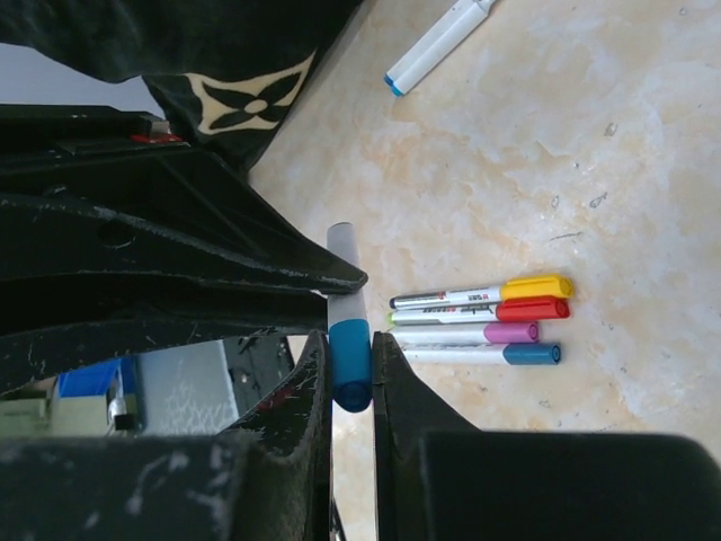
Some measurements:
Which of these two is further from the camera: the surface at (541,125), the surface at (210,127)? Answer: the surface at (210,127)
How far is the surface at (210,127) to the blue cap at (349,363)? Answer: 48.0 centimetres
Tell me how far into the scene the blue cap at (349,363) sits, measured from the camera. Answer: 11.3 centimetres
